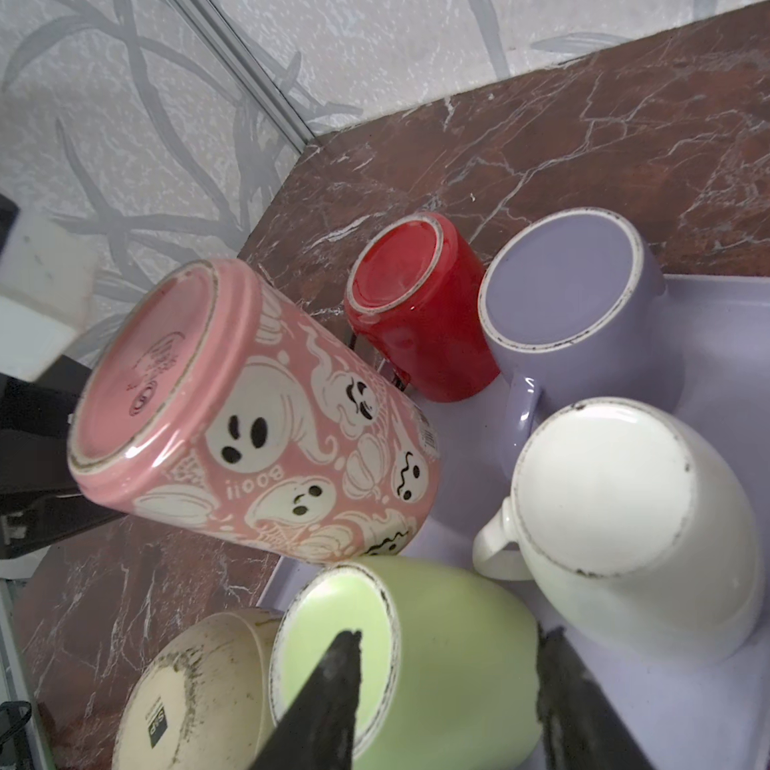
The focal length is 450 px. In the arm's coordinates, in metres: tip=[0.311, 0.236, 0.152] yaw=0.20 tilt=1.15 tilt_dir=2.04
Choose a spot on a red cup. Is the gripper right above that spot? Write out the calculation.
Red cup: at (413, 287)
Spot straight below the gripper: (606, 690)
Error right in the image ≈ -0.045 m
Error up in the image ≈ 0.174 m
Image right, in the arm's axes = (cos(yaw), sin(yaw)) = (cos(0.20), sin(0.20)) = (0.980, 0.199)
Image up, in the arm's axes = (-sin(yaw), cos(yaw)) = (-0.199, 0.980)
Move = error right · image right + error up · image up = -0.045 · (0.980, 0.199) + 0.174 · (-0.199, 0.980) = (-0.079, 0.162) m
Goal = tip + move = (0.311, 0.236) + (-0.079, 0.162) = (0.232, 0.398) m
Distance to move = √((-0.079)² + 0.162²) = 0.180 m
Lined up (within 0.02 m)? 0.180 ≥ 0.02, so no
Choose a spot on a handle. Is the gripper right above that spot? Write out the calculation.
Handle: at (523, 395)
Spot straight below the gripper: (606, 690)
Error right in the image ≈ 0.004 m
Error up in the image ≈ 0.099 m
Image right, in the arm's axes = (cos(yaw), sin(yaw)) = (cos(0.20), sin(0.20)) = (0.980, 0.199)
Image up, in the arm's axes = (-sin(yaw), cos(yaw)) = (-0.199, 0.980)
Move = error right · image right + error up · image up = 0.004 · (0.980, 0.199) + 0.099 · (-0.199, 0.980) = (-0.016, 0.098) m
Goal = tip + move = (0.311, 0.236) + (-0.016, 0.098) = (0.295, 0.334) m
Distance to move = √((-0.016)² + 0.098²) = 0.099 m
Lined up (within 0.02 m)? 0.099 ≥ 0.02, so no
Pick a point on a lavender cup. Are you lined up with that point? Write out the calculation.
Lavender cup: at (572, 298)
Spot straight below the gripper: (606, 690)
Error right in the image ≈ 0.035 m (measured parallel to the ground, though from here the point appears left of the landing spot)
Error up in the image ≈ 0.124 m
Image right, in the arm's axes = (cos(yaw), sin(yaw)) = (cos(0.20), sin(0.20)) = (0.980, 0.199)
Image up, in the arm's axes = (-sin(yaw), cos(yaw)) = (-0.199, 0.980)
Move = error right · image right + error up · image up = 0.035 · (0.980, 0.199) + 0.124 · (-0.199, 0.980) = (0.010, 0.128) m
Goal = tip + move = (0.311, 0.236) + (0.010, 0.128) = (0.321, 0.364) m
Distance to move = √(0.010² + 0.128²) = 0.128 m
Lined up (within 0.02 m)? 0.128 ≥ 0.02, so no
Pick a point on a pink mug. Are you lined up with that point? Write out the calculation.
Pink mug: at (240, 434)
Spot straight below the gripper: (606, 690)
Error right in the image ≈ -0.051 m
Error up in the image ≈ 0.052 m
Image right, in the arm's axes = (cos(yaw), sin(yaw)) = (cos(0.20), sin(0.20)) = (0.980, 0.199)
Image up, in the arm's axes = (-sin(yaw), cos(yaw)) = (-0.199, 0.980)
Move = error right · image right + error up · image up = -0.051 · (0.980, 0.199) + 0.052 · (-0.199, 0.980) = (-0.060, 0.041) m
Goal = tip + move = (0.311, 0.236) + (-0.060, 0.041) = (0.251, 0.277) m
Distance to move = √((-0.060)² + 0.041²) = 0.073 m
Lined up (within 0.02 m)? 0.073 ≥ 0.02, so no
